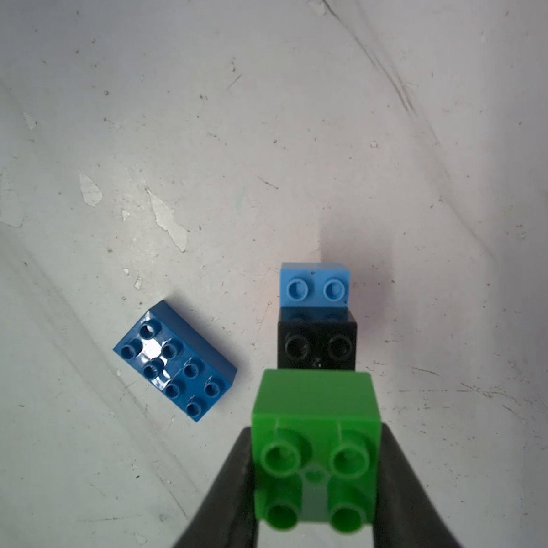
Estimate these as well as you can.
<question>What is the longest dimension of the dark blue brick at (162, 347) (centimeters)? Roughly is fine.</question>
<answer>It's about 6 centimeters long.</answer>
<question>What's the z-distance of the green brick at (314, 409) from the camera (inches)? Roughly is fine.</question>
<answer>Estimated at 3 inches.</answer>
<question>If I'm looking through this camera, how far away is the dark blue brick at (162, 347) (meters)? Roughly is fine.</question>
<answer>0.17 meters.</answer>
